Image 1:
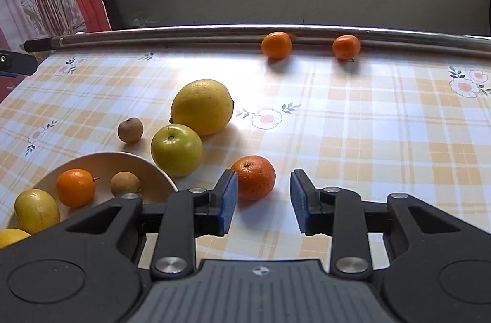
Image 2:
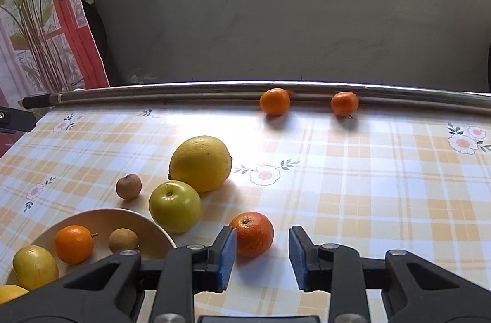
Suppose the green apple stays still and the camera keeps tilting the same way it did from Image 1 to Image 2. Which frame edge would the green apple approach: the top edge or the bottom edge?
the bottom edge

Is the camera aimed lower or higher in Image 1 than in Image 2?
lower

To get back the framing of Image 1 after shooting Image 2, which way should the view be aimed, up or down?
down

